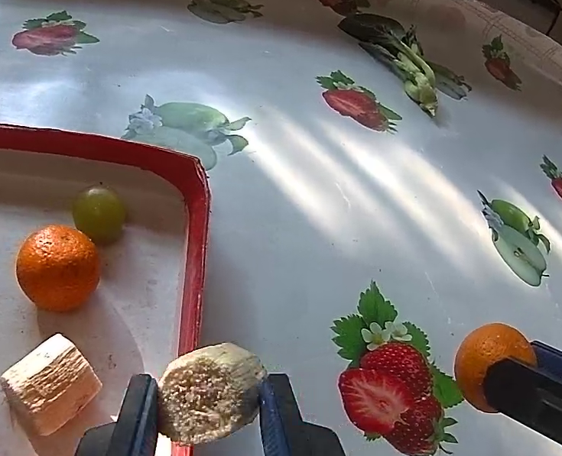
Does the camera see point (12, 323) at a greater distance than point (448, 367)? no
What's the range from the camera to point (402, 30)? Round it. 50 centimetres
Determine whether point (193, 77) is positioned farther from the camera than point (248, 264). yes
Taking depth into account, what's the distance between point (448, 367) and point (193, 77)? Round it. 27 centimetres
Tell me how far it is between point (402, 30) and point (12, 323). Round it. 50 centimetres
